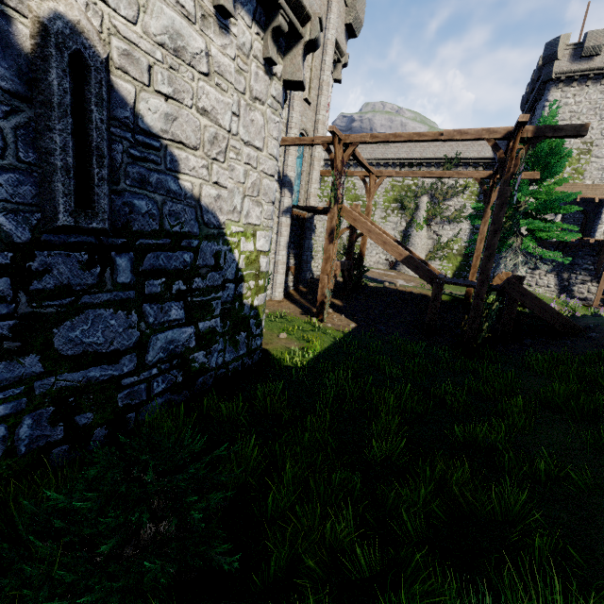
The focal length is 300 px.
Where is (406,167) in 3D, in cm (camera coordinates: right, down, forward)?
(1273, -1642, 3688)

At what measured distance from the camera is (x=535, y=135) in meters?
9.66

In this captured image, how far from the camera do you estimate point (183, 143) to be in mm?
5098

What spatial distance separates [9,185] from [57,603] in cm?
400

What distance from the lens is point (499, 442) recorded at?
5.70 m

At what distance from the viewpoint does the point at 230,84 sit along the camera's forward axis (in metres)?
5.78

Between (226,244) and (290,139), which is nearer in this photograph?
(226,244)

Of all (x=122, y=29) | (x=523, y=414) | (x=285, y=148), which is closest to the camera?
(x=122, y=29)

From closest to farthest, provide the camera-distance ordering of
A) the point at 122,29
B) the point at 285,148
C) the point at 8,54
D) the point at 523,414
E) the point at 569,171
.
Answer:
the point at 8,54 < the point at 122,29 < the point at 523,414 < the point at 285,148 < the point at 569,171

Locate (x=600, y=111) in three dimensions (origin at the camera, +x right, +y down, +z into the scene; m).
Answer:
(26.49, -16.86, 26.78)

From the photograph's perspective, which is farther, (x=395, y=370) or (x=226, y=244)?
(x=395, y=370)

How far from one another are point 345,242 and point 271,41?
3595 centimetres

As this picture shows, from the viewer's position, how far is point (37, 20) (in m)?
3.17

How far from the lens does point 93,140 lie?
3.78m

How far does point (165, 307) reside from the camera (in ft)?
17.7

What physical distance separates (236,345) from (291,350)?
2.54 meters

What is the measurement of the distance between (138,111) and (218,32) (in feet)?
7.87

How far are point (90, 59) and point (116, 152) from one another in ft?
3.28

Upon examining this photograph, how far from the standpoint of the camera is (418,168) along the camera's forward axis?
1435 inches

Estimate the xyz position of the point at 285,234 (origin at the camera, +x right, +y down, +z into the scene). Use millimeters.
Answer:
(-856, -3496, 15648)

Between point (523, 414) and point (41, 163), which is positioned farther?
point (523, 414)

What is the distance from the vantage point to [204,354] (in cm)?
656

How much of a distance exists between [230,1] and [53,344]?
6222 millimetres
